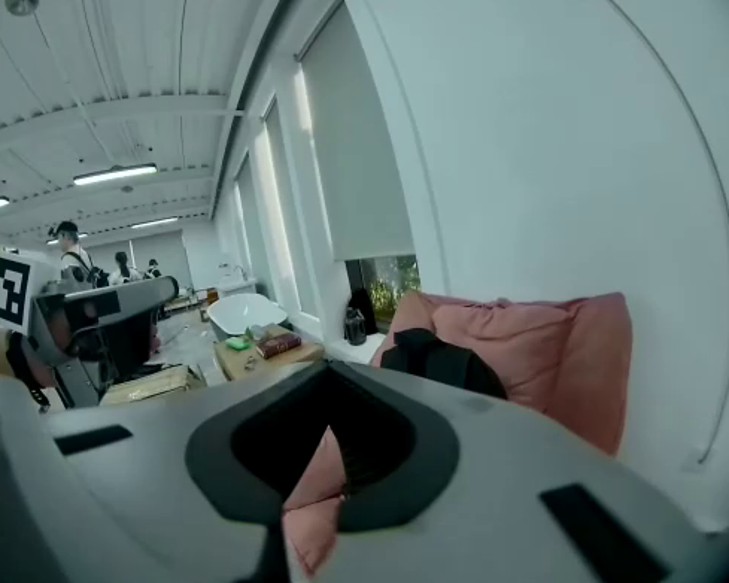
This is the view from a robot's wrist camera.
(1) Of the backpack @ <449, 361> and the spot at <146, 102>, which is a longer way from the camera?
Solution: the spot at <146, 102>
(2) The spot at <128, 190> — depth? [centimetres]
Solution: ~228.1 centimetres
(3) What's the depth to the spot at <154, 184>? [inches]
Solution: ~109.0 inches
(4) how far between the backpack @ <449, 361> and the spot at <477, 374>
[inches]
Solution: ~2.1 inches
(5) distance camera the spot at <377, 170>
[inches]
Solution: ~39.6 inches
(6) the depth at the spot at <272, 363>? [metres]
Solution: ~1.131 metres
